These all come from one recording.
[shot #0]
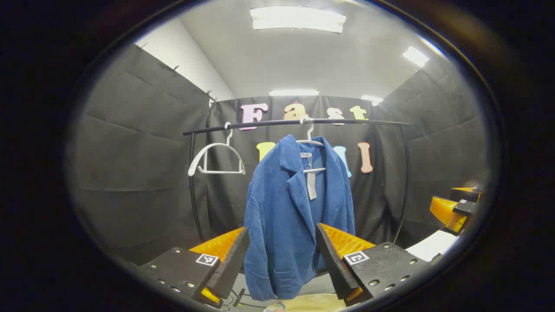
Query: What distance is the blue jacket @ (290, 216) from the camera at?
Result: Close to 32.5 cm.
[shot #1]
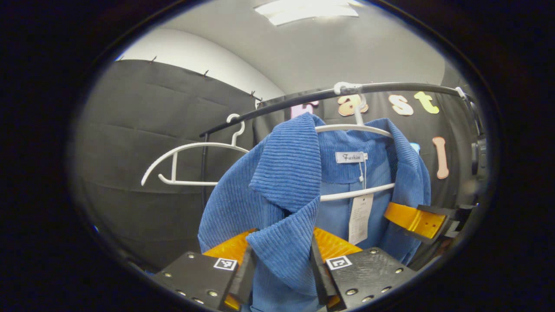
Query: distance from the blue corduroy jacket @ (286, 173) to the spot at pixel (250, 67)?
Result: It's about 257.2 cm.
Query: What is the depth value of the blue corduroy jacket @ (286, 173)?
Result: Somewhere near 11.1 cm.
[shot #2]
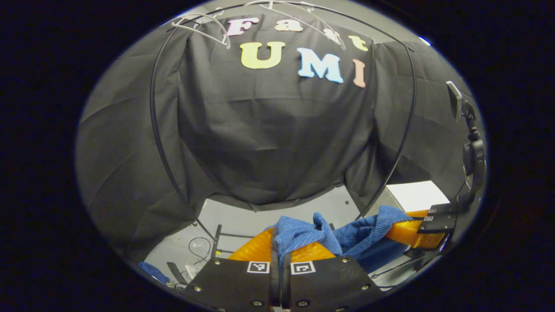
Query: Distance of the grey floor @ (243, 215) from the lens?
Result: It's roughly 115.6 cm from the lens.
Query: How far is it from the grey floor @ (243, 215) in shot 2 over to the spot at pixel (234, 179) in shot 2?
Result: About 39.1 cm apart.
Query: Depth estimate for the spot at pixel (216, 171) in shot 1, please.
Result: I'd say 100.5 cm.
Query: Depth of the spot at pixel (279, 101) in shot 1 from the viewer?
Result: 129.8 cm or so.
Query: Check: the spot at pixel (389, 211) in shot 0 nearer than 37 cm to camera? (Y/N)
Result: N.
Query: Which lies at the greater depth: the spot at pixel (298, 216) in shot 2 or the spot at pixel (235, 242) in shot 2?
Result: It would be the spot at pixel (298, 216) in shot 2.
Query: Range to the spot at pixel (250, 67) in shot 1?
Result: 188.4 cm or so.
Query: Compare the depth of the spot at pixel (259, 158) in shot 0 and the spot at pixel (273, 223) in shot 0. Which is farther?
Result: The spot at pixel (259, 158) in shot 0.
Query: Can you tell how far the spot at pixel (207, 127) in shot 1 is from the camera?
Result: Maybe 100.5 cm.
